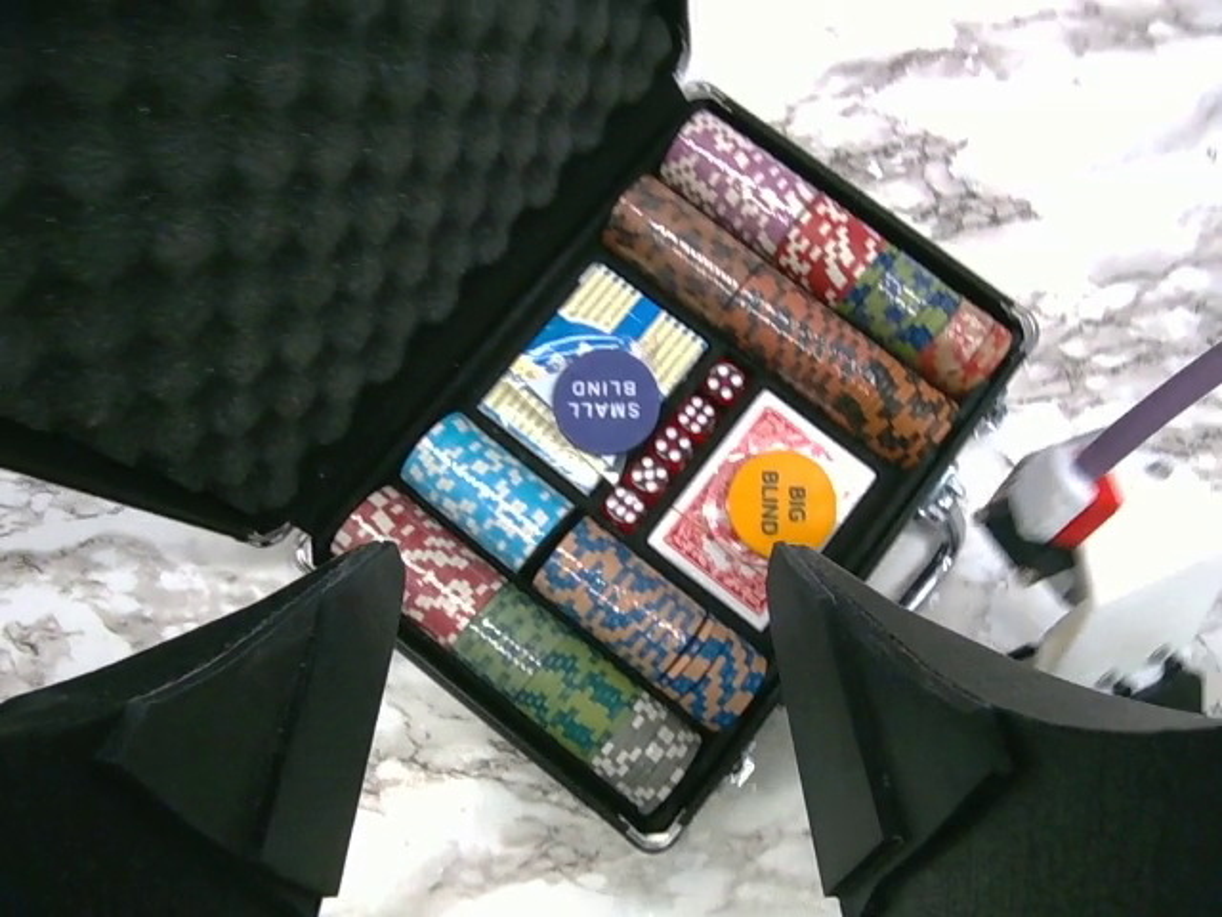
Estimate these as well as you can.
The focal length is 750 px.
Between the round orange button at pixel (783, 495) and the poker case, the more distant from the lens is the round orange button.
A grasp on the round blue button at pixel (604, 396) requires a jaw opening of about 2 inches.
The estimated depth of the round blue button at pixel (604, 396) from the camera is 13 inches.
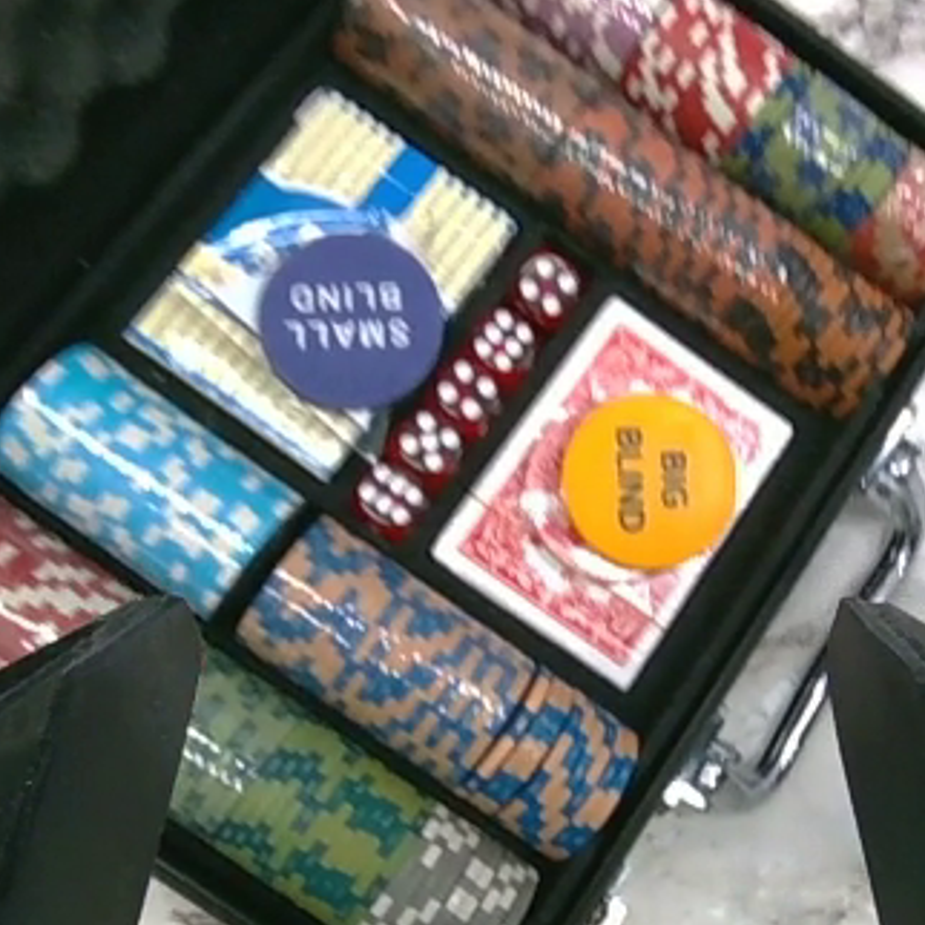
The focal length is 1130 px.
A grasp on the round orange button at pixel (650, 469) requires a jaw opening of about 2 inches.
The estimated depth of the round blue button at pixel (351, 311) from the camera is 12 inches.
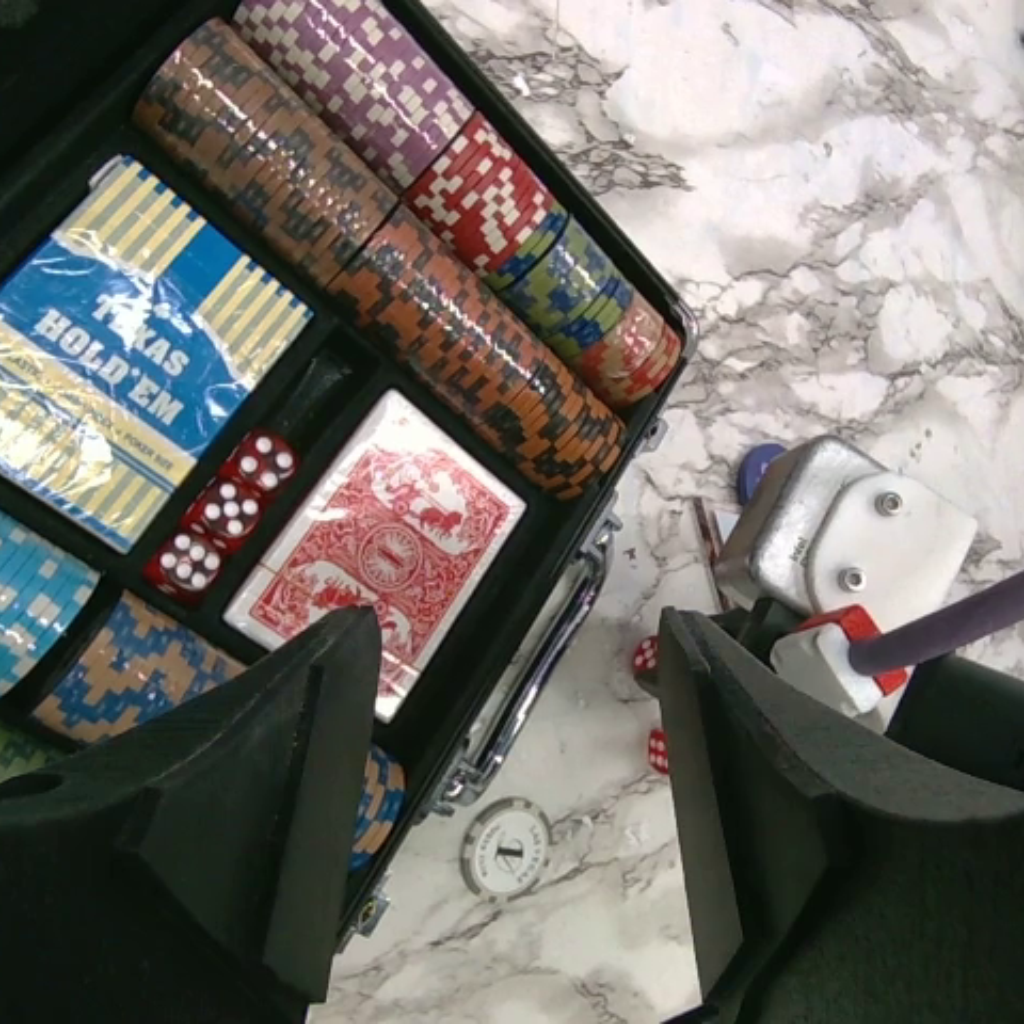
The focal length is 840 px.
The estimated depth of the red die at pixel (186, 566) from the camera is 9 inches.
